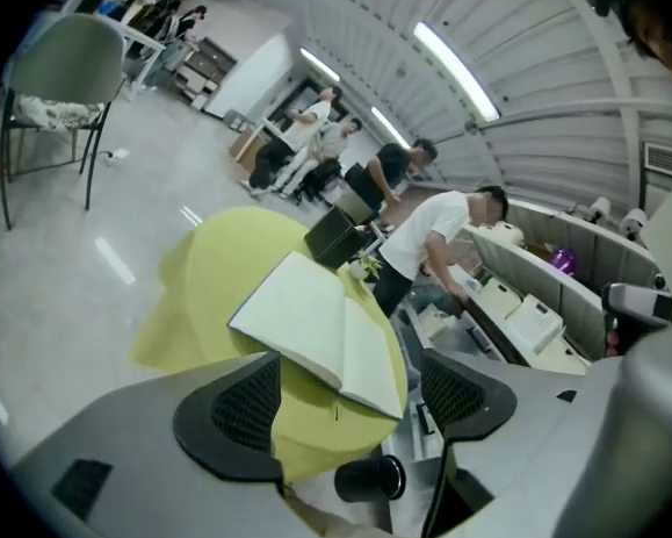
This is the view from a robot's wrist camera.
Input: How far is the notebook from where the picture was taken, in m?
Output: Roughly 0.227 m from the viewpoint.
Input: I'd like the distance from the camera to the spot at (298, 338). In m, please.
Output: I'd estimate 0.179 m.
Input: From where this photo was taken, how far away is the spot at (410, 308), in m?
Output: The camera is 1.251 m from the spot at (410, 308).
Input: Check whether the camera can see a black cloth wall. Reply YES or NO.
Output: NO
